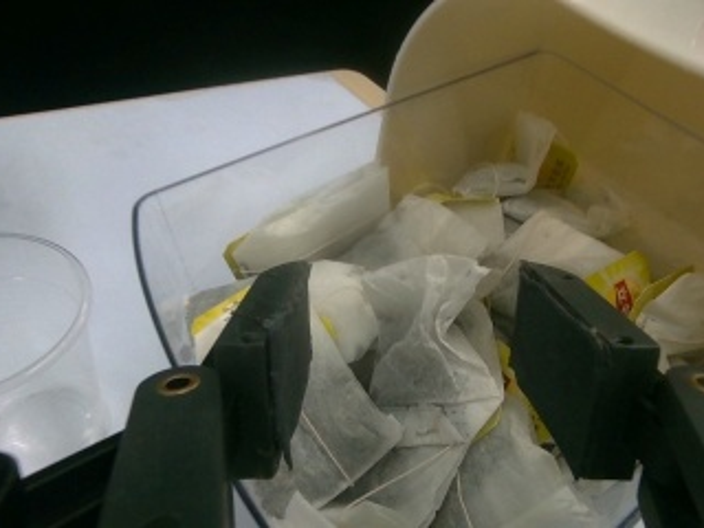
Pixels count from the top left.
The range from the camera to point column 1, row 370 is 23.9 cm.
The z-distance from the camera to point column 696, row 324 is 12.7 cm.
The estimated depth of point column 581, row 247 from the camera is 15.1 cm.
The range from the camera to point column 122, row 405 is 23.7 cm.
